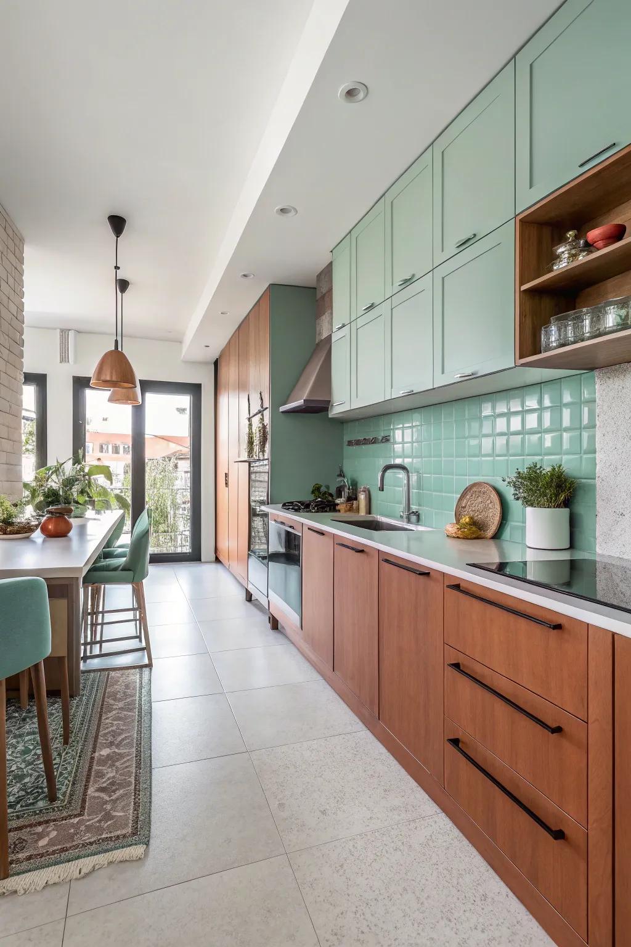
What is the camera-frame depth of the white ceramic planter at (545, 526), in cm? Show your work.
Edges: (525, 528), (570, 528)
True size across the view ≈ 16.0 cm
Size in pixels = 570 - 525 = 45 px
Focal length ≈ 530 px
Depth = focal length × true size / size in pixels = 530 × 16.0 / 45 = 188.4 cm
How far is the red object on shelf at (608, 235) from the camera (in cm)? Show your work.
Edges: (588, 243), (625, 226)
True size across the view ≈ 12.0 cm
Size in pixels = √((625 - 588)² + (243 - 226)²) = 41 px
Depth = focal length × true size / size in pixels = 530 × 12.0 / 41 = 155.1 cm
